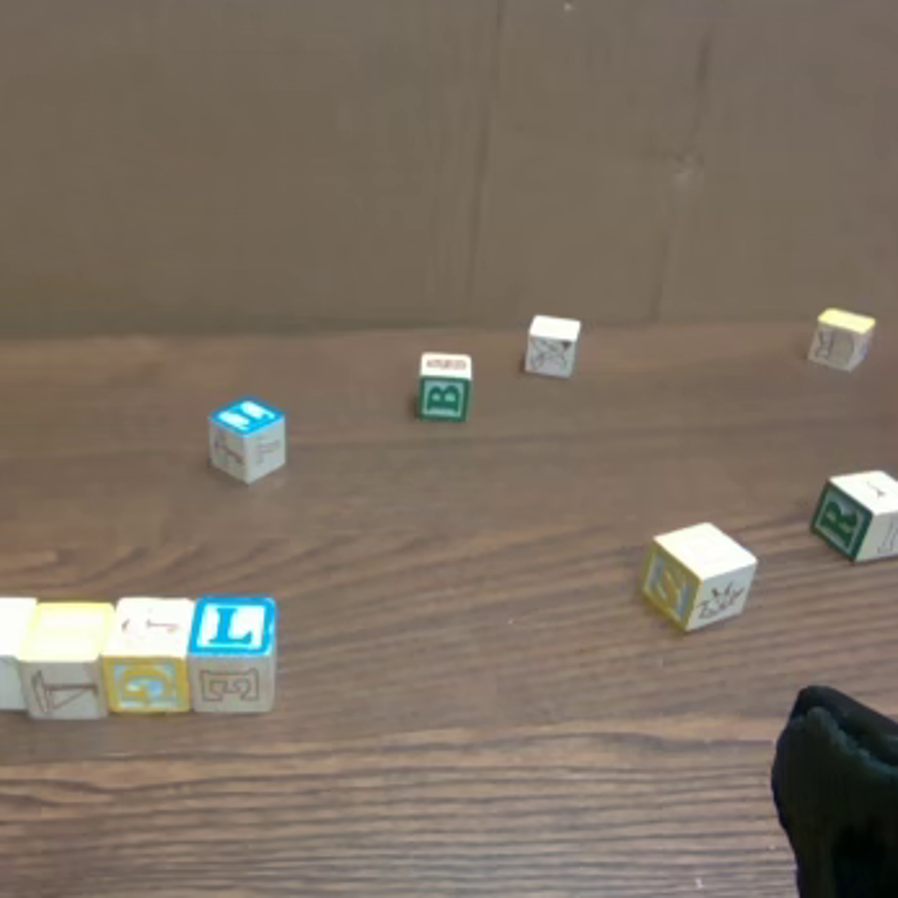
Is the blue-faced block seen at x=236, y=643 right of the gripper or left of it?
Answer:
left
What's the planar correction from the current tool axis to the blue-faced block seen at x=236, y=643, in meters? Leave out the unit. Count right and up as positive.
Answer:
(-0.034, -0.124)
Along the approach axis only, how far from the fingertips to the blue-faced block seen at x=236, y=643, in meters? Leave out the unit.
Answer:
0.163
